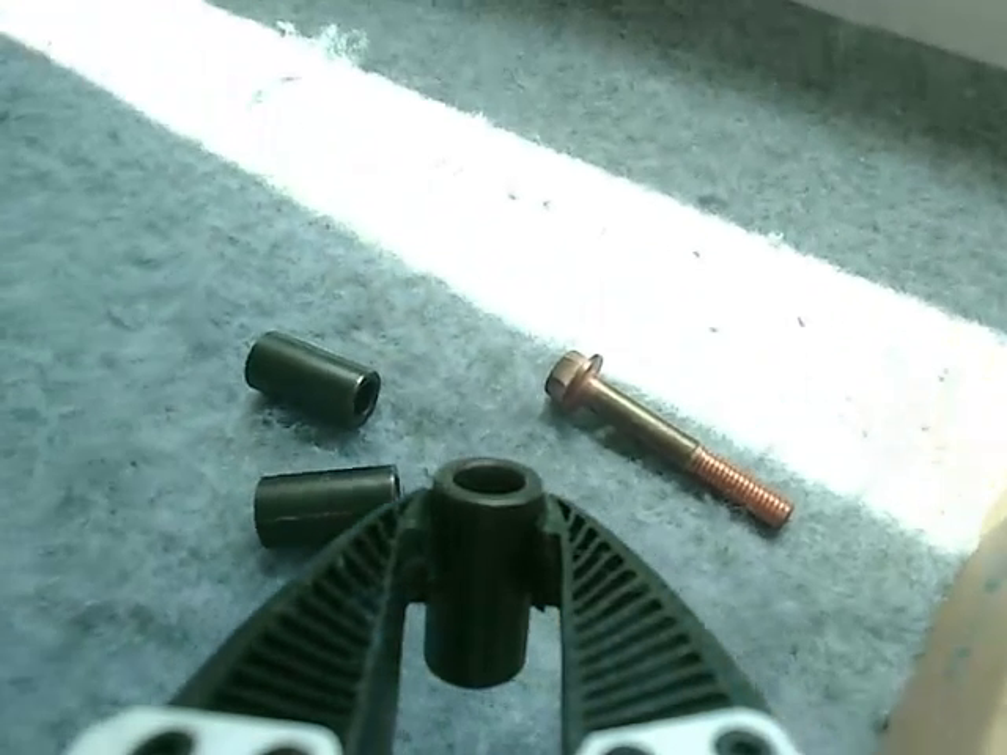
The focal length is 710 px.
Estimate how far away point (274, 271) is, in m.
0.24
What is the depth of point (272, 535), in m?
0.17
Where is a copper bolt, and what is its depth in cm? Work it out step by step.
Location: (575, 386)
Edges: (554, 366), (767, 488)
Apparent span = √((767 − 554)² + (488 − 366)²) = 245 px
Physical span ≈ 6.7 cm
Distance = focal length × physical span ÷ apparent span = 710 × 6.7 ÷ 245 = 19.4 cm
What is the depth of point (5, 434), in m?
0.20
